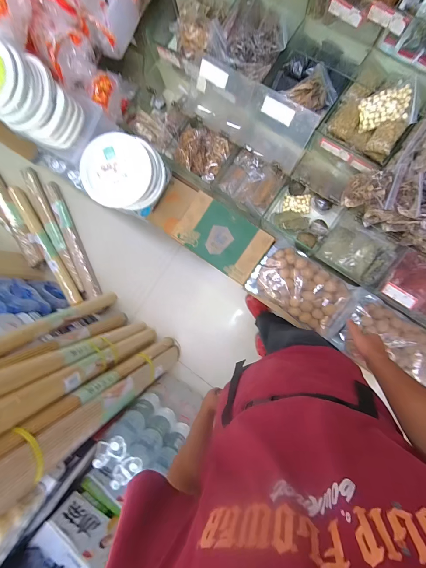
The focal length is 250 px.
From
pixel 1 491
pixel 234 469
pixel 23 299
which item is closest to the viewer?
pixel 234 469

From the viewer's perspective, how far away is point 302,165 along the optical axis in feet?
2.592

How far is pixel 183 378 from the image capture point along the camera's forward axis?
4.939 ft

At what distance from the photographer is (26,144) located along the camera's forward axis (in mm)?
901

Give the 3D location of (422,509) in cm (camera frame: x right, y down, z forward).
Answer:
(16.4, 17.6, 19.4)

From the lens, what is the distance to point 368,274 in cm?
74.1

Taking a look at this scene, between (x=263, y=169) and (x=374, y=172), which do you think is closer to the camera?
(x=374, y=172)

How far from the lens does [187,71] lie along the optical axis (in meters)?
0.772

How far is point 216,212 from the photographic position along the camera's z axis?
0.841 m

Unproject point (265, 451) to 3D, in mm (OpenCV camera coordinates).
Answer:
(65, 206, 304)

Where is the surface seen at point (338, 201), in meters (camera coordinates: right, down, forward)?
(0.383, -0.250, 0.753)

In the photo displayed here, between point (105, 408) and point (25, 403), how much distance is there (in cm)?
25.9

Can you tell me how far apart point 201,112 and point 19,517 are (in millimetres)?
1264

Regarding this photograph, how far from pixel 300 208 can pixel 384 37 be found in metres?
0.446

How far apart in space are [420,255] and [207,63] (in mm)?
831

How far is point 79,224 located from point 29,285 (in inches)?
19.60

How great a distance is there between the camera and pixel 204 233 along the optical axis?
85.5cm

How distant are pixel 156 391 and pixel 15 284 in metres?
0.991

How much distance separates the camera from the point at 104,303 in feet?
5.011

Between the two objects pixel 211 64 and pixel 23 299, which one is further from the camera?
pixel 23 299

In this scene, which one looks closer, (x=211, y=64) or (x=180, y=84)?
(x=211, y=64)

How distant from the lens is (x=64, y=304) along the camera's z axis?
1639mm

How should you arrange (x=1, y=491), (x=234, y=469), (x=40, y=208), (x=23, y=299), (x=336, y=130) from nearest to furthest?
(x=234, y=469), (x=1, y=491), (x=336, y=130), (x=23, y=299), (x=40, y=208)
